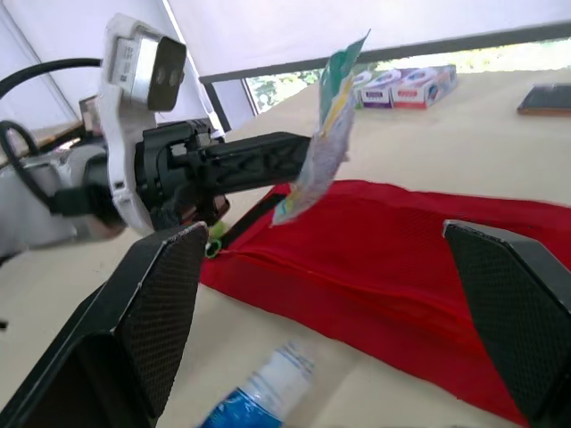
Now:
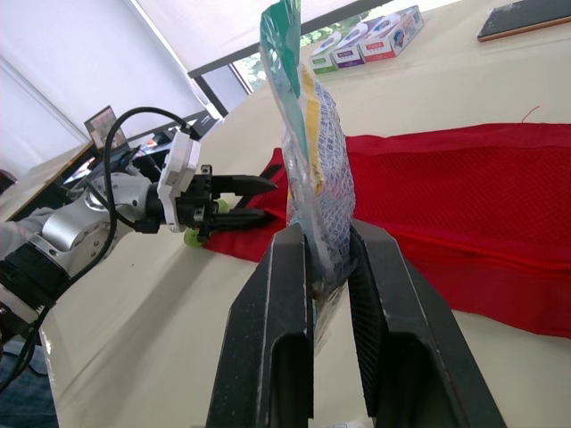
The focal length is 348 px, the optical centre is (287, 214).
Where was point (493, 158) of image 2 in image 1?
[546, 239]
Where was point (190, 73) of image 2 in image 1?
[201, 78]
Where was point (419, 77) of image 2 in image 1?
[452, 134]
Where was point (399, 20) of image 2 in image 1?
[435, 75]
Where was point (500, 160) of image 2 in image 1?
[555, 243]
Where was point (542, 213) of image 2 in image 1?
out of view
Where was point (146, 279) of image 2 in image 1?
hidden
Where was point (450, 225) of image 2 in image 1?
hidden
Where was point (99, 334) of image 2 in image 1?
[38, 342]
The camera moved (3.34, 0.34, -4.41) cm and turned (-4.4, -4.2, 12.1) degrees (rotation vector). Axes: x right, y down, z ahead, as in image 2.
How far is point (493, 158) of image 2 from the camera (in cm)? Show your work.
Same point in image 1: (546, 239)
Lens distortion: small
Without the rotation = (546, 239) rotated by (4.4, 4.2, -12.1) degrees = (585, 152)
Shift in x = 585 - 493 = 92 px
Pixels from centre = 585 - 287 = 298 px
Depth = (focal length * move right - pixels from centre * move ahead) / shift = (348 * 3.34 - 298 * (-4.41)) / 92 = (1162.32 - (-1314.18)) / 92 = 2476.5 / 92 = 26.9 cm
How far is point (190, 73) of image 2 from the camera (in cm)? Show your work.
Same point in image 1: (201, 78)
Lens distortion: small
Without the rotation = (201, 78) rotated by (4.4, 4.2, -12.1) degrees = (196, 68)
Shift in x = 196 - 190 = 6 px, too small to triangulate
Depth by eye ≈ 133.0 cm
